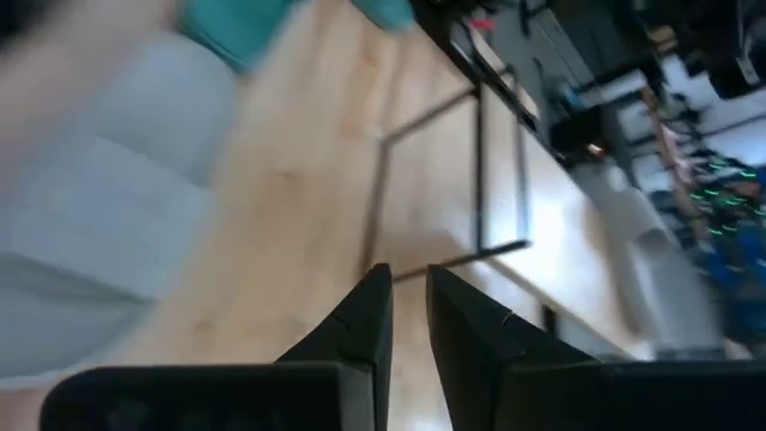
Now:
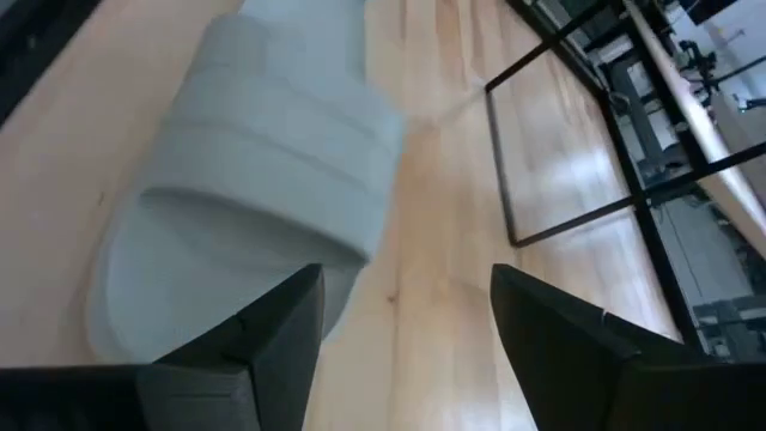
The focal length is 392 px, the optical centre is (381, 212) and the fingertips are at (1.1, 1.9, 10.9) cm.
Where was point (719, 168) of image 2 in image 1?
[494, 253]
